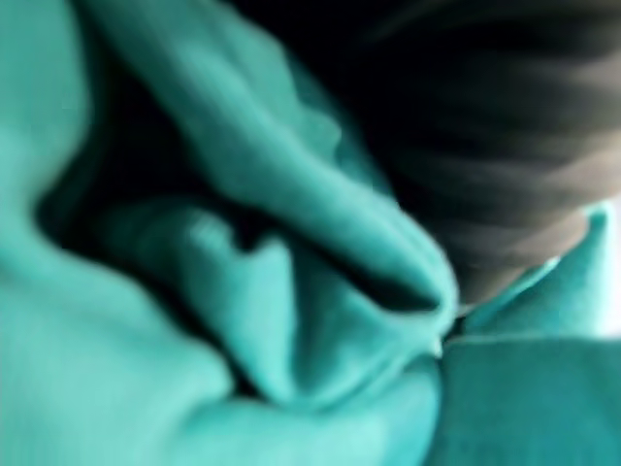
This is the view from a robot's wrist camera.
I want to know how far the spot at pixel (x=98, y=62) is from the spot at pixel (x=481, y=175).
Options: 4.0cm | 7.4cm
7.4cm
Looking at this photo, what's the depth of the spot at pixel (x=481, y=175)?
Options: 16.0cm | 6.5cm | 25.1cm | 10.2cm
6.5cm
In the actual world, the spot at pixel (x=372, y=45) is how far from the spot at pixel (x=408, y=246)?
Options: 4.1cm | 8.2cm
4.1cm
